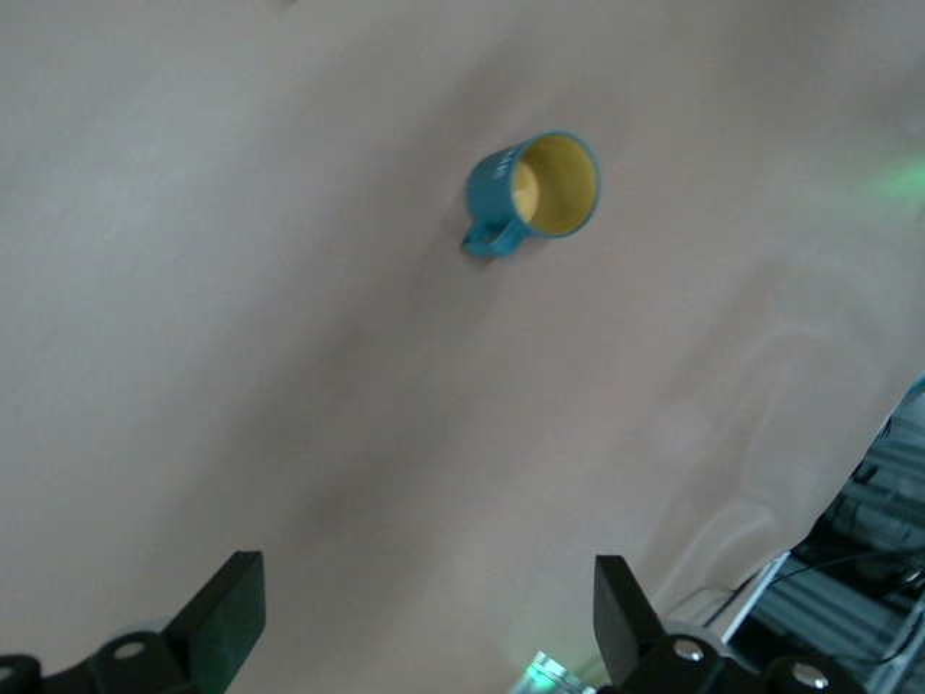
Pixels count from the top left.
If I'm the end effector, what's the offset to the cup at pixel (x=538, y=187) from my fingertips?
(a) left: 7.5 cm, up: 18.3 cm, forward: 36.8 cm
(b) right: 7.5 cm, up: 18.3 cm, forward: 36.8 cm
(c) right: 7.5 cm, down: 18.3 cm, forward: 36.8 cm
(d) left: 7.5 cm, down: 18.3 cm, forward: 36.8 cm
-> (b)
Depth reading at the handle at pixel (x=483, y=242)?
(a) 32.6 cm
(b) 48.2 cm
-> (b)
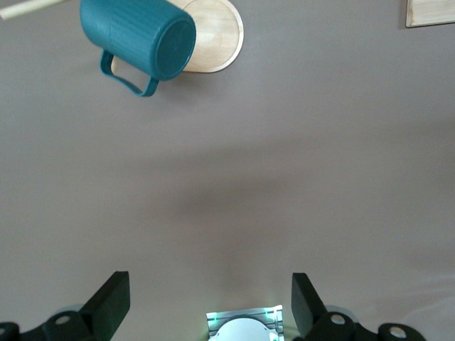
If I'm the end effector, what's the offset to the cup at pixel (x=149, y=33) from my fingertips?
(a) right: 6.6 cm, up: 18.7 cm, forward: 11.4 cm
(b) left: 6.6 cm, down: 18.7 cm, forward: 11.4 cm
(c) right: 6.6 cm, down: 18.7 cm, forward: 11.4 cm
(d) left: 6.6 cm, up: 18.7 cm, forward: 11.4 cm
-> (d)
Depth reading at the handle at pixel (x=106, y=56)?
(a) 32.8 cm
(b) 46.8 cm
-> (a)
